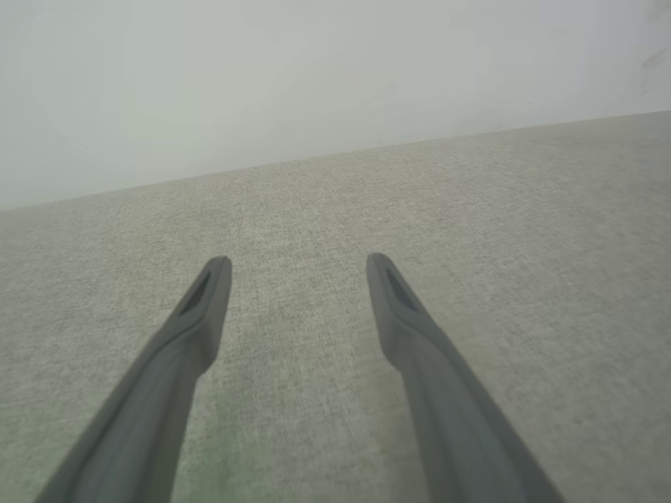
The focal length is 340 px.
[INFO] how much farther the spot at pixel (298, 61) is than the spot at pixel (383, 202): 19 centimeters
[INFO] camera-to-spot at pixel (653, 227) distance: 19 centimeters
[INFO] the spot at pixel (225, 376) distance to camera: 12 centimeters
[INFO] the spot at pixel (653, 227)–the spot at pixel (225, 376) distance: 23 centimeters
